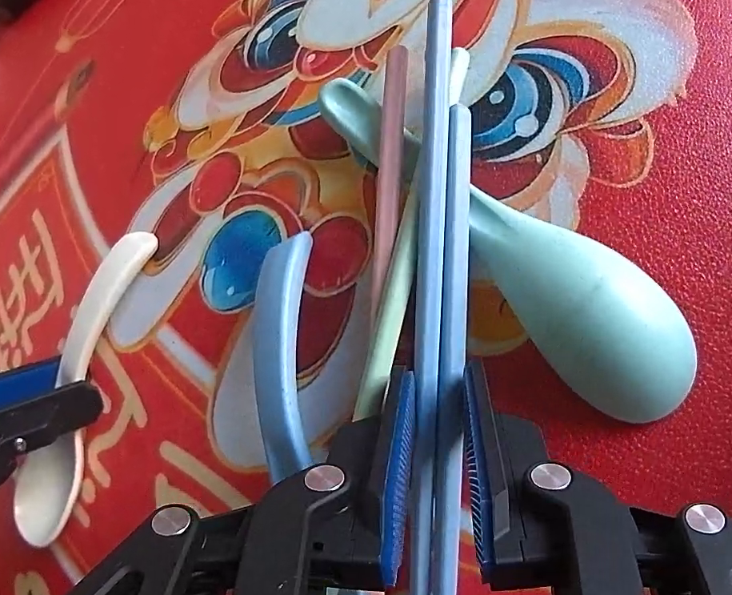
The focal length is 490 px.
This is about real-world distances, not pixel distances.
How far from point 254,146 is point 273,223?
0.037m

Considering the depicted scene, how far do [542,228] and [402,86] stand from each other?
0.066 meters

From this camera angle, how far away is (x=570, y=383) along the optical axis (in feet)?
0.394

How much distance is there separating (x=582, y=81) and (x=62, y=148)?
274mm

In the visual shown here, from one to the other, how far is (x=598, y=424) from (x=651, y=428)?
16 mm

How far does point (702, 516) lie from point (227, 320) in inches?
6.00

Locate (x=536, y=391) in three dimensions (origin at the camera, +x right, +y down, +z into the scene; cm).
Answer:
(4.7, 2.6, 13.0)

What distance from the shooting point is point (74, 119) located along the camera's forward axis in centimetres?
24.7

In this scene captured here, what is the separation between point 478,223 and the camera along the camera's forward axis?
13.3 centimetres

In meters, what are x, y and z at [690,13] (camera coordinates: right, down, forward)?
(0.121, -0.108, 0.135)

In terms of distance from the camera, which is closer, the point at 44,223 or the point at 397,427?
the point at 397,427

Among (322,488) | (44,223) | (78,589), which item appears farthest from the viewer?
(44,223)

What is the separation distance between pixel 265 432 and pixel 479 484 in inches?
2.85

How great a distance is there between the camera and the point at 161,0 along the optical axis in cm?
24.9

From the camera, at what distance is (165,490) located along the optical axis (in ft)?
0.543

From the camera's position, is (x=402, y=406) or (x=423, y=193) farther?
(x=423, y=193)

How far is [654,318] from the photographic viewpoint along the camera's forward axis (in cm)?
10.8

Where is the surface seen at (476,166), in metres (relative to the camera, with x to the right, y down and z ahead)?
(0.035, -0.042, 0.151)

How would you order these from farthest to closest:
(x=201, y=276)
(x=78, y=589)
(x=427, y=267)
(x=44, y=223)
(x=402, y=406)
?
(x=44, y=223)
(x=201, y=276)
(x=427, y=267)
(x=402, y=406)
(x=78, y=589)

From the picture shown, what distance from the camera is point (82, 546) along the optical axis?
0.577ft

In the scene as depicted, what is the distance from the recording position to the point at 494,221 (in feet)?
0.428

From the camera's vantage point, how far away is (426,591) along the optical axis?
11.9 centimetres

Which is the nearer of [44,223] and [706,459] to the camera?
[706,459]
